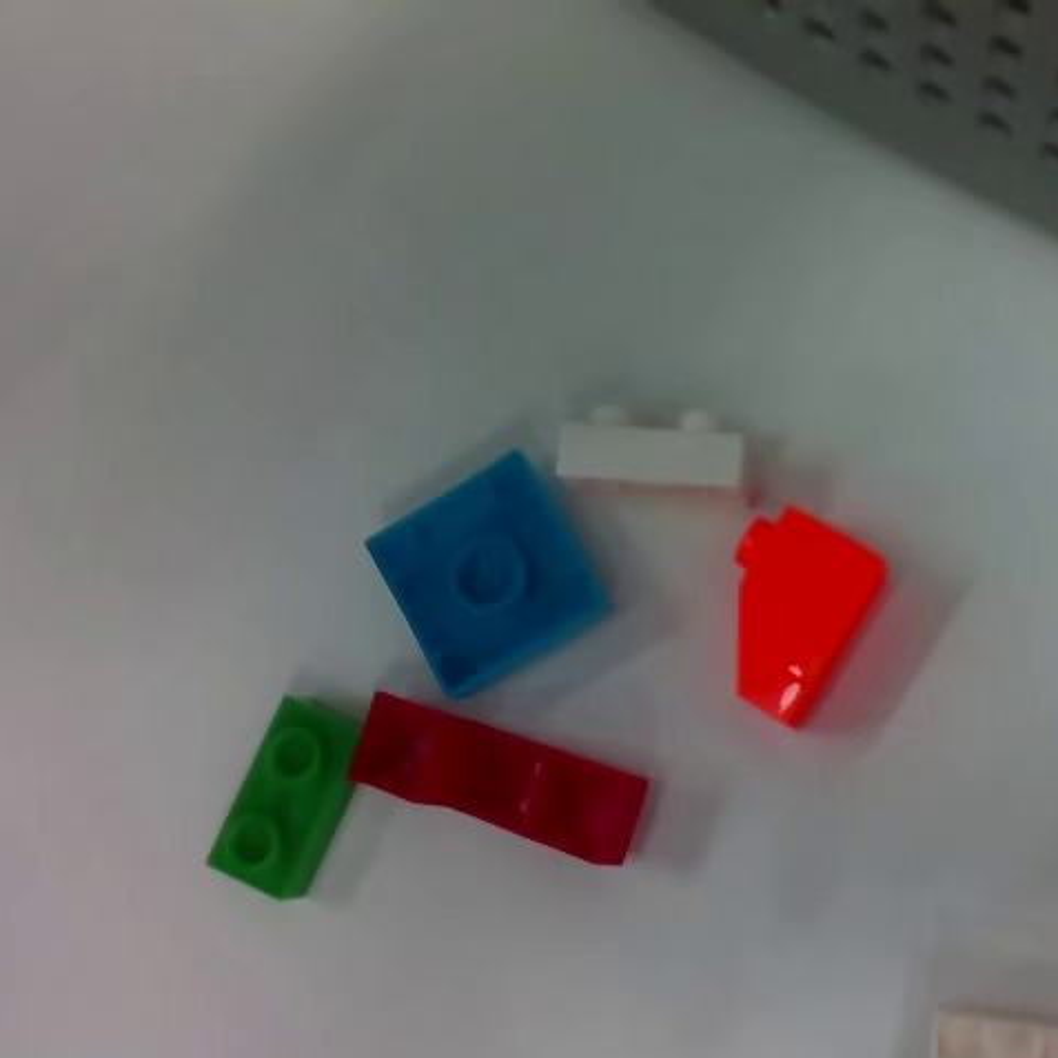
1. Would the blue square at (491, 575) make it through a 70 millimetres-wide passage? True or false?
true
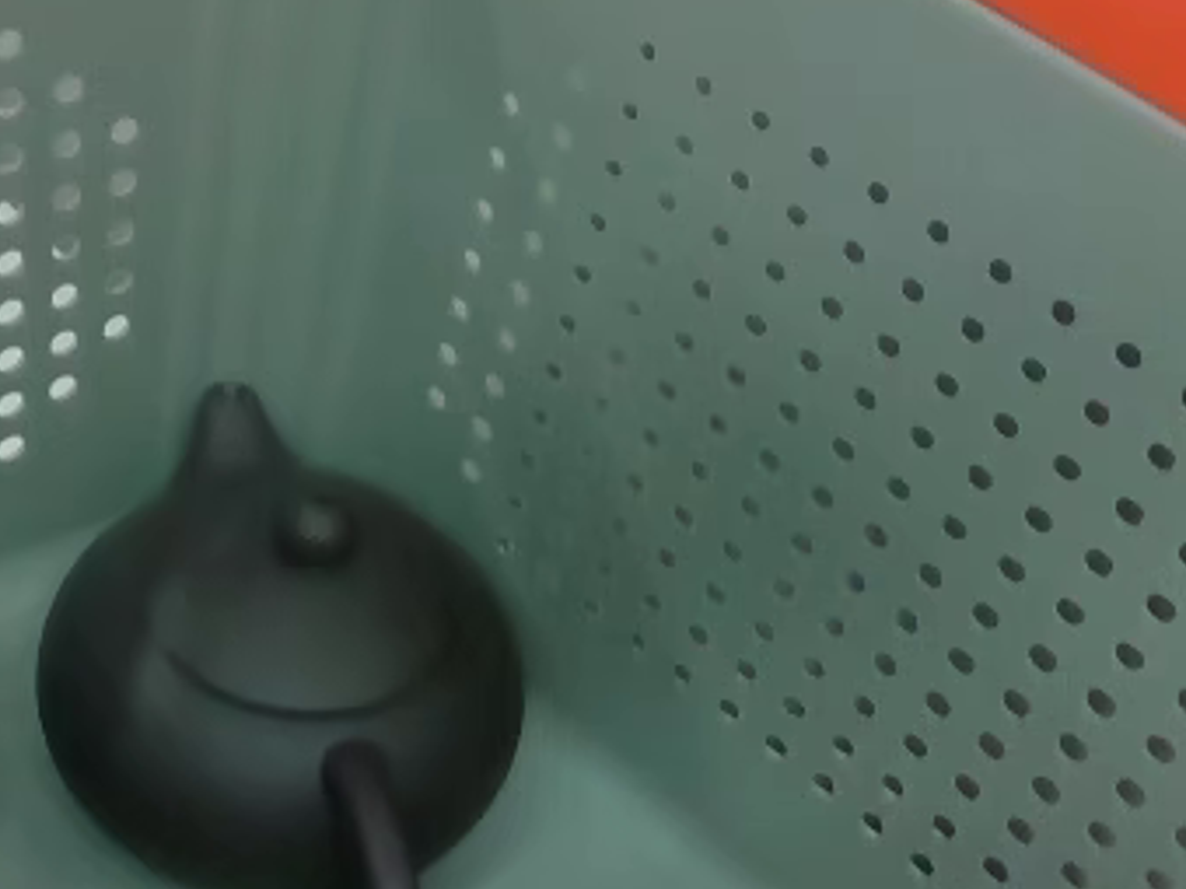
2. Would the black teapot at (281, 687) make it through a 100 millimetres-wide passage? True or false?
true
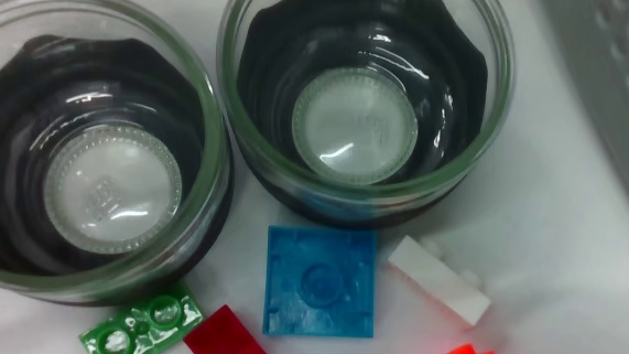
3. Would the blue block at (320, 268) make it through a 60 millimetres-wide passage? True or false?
true
